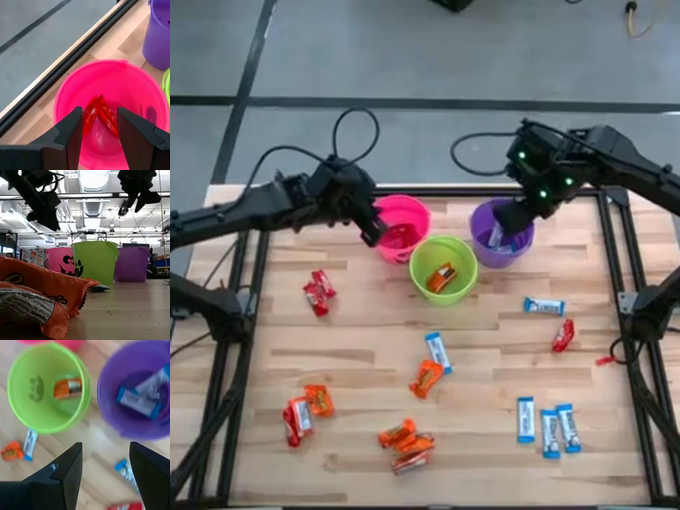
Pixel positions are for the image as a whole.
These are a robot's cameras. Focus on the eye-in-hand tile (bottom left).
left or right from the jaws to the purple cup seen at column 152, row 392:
Right
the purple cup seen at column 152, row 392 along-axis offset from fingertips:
8.7 in
